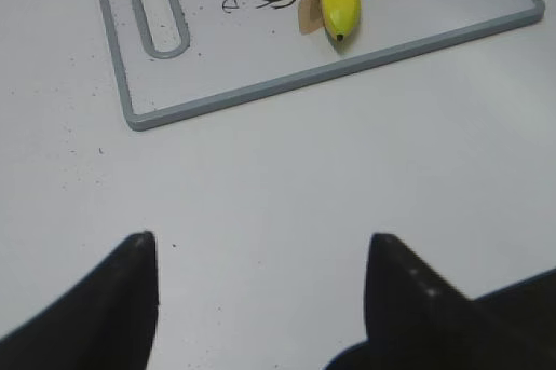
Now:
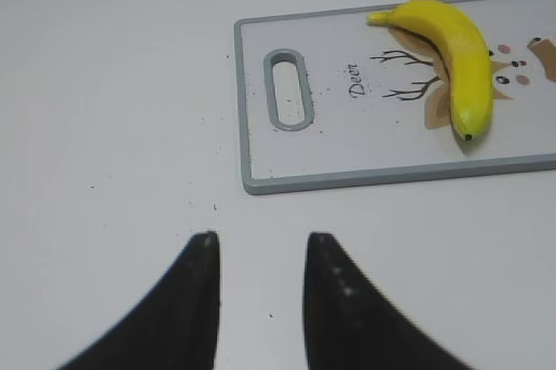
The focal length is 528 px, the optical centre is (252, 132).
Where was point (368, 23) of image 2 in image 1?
out of view
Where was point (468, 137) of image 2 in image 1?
[339, 37]
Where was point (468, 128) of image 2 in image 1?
[338, 28]
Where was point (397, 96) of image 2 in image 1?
[271, 5]
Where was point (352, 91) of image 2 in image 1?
[225, 6]
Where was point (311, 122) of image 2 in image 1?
[188, 45]
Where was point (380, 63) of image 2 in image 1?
out of view
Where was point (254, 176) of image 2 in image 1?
[136, 111]
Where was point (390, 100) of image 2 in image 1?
[264, 11]
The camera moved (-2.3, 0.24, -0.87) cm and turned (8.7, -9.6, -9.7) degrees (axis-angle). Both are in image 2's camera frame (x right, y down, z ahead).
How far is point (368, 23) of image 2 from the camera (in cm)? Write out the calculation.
Match in image 1: out of view, so can't triangulate
Estimated depth: about 53.4 cm
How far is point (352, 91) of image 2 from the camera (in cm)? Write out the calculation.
Match in image 1: (225, 6)
Lens distortion: small
Corrected for the turn = (225, 6) rotated by (-8.7, 9.6, 9.7) degrees = (328, 92)
Shift in x = 328 - 352 = -24 px
Pixels from centre = 328 - 252 = 76 px
Depth = (focal length * move right - pixels from centre * move ahead) / shift = (528 * (-2.3) - 76 * (-0.87)) / (-24) = (-1214.4 - (-66.12)) / (-24) = -1148.28 / (-24) = 47.8 cm
